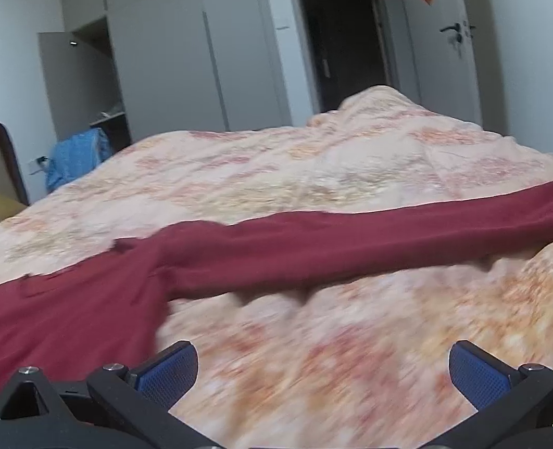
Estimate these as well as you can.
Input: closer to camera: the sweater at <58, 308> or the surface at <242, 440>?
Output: the surface at <242, 440>
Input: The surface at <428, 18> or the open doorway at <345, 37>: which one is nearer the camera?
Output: the surface at <428, 18>
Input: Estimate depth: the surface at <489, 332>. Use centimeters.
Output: 19.2 cm
